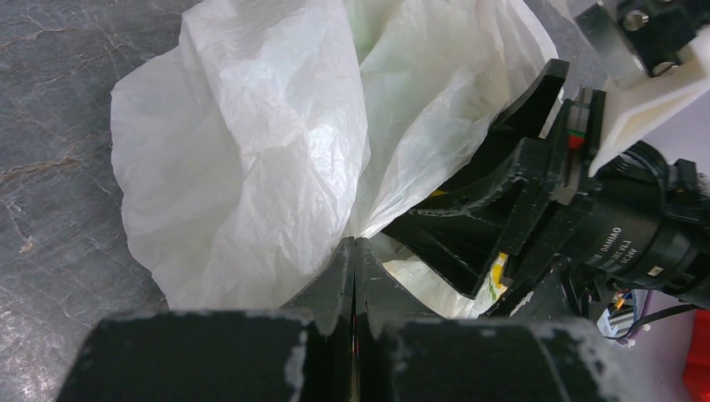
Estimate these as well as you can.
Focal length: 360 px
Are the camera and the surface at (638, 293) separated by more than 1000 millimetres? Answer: No
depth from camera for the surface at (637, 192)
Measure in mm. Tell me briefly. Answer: It's 160 millimetres away.
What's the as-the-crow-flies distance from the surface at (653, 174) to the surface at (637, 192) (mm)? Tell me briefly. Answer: approx 14 millimetres
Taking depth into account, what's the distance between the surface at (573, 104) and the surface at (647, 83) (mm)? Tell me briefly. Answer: I get 46 millimetres.
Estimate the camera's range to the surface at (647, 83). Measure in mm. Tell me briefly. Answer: Roughly 119 millimetres.
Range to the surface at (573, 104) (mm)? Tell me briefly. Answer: It's 165 millimetres away.
